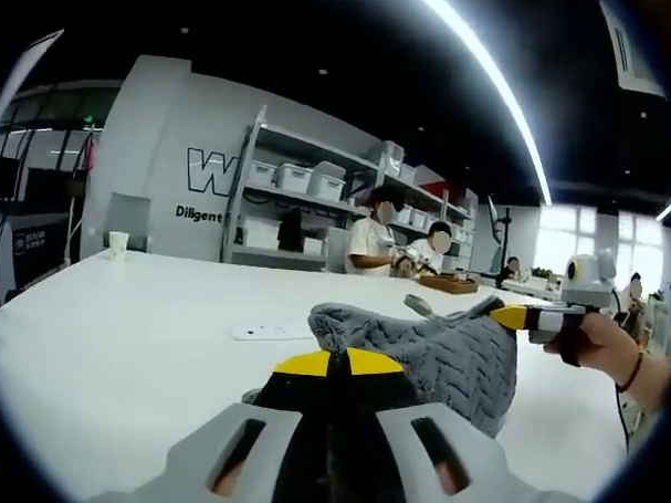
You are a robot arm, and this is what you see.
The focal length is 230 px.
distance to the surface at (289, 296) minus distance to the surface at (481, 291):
-0.69 m
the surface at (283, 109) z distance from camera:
2.48 m
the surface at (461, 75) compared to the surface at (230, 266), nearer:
The surface at (230, 266)
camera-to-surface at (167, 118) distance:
1.66 m
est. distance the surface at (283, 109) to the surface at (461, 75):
2.13 m
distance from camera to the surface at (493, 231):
1.67 m
